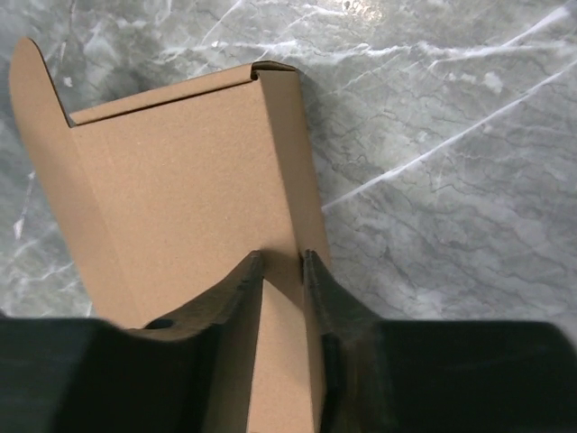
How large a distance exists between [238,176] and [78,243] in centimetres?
10.7

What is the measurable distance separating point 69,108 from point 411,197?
0.210 meters

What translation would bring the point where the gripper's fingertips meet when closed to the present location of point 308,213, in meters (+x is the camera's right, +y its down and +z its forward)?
(0.012, -0.019, 0.014)

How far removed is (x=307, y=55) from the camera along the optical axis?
163 mm

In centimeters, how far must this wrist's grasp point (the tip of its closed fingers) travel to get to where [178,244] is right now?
4.9

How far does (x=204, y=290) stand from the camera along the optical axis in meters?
0.165

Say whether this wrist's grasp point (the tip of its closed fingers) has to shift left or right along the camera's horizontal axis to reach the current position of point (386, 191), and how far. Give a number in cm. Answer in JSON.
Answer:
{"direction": "right", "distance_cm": 5.0}

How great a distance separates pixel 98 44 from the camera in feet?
0.644

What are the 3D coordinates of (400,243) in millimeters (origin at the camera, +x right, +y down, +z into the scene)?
(54, 15, 180)

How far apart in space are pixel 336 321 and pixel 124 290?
0.481 feet

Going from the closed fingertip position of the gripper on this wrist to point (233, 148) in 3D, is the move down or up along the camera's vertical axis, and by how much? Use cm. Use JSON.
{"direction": "up", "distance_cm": 4.4}

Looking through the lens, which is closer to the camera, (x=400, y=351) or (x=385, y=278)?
(x=400, y=351)

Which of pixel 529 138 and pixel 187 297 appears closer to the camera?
pixel 529 138

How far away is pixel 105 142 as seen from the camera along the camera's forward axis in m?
0.151

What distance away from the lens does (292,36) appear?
0.162m

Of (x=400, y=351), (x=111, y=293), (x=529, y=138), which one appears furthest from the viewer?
(x=111, y=293)

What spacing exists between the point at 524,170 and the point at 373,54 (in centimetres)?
8.2

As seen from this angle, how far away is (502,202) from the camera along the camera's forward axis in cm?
15.8

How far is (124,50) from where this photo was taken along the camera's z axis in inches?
7.56

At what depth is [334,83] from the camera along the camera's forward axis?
16.3 cm

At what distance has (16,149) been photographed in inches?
9.76

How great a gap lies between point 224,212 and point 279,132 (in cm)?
4.0

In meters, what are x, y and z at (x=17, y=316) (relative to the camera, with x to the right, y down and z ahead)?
(-0.259, 0.095, 0.328)

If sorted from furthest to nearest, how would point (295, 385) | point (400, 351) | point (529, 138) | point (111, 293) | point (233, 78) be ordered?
point (111, 293) > point (295, 385) > point (529, 138) > point (233, 78) > point (400, 351)

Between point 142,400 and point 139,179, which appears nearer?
point 142,400

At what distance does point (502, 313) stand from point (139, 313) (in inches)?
7.33

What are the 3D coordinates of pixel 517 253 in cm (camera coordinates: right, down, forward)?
(10.3, 1.8, 16.4)
